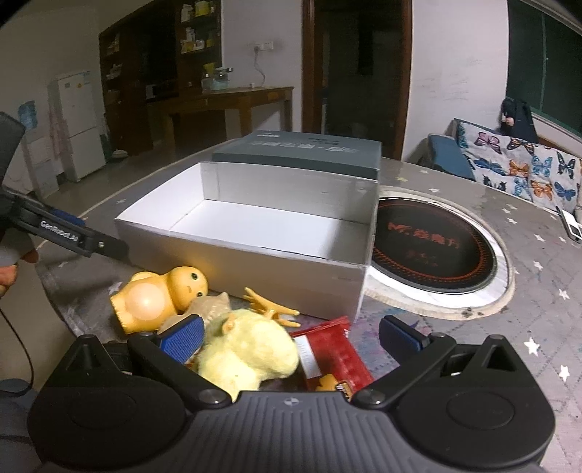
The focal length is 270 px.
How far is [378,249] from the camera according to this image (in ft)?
1.071

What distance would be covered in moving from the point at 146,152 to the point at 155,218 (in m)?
3.592

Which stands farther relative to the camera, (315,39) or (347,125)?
(347,125)

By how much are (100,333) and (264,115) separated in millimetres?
2366

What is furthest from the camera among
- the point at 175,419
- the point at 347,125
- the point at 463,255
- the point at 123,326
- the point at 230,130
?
the point at 347,125

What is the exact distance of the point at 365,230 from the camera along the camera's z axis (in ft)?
1.149

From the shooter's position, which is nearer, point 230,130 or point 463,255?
point 463,255

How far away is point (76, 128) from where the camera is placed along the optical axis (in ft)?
7.385

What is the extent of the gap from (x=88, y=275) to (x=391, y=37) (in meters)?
3.637

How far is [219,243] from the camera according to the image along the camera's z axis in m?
0.217

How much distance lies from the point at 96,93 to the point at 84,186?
144.4 centimetres

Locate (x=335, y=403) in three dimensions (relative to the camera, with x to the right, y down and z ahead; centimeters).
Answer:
(1.0, 3.4, 5.3)

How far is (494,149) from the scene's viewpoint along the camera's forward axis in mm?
1343

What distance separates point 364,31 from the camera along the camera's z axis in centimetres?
243.4

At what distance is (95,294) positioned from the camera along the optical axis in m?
0.254

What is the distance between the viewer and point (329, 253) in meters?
0.309

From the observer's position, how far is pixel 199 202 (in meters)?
0.415

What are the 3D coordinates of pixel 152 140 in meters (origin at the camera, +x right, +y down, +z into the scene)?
(-1.944, -1.554, 3.248)

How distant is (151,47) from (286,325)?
4.243 metres

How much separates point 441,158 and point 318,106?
1376mm

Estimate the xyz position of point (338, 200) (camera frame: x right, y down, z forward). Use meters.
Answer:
(0.065, -0.068, 0.357)

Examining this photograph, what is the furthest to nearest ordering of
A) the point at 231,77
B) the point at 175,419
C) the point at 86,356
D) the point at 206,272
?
1. the point at 231,77
2. the point at 206,272
3. the point at 86,356
4. the point at 175,419

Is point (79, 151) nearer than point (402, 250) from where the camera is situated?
No
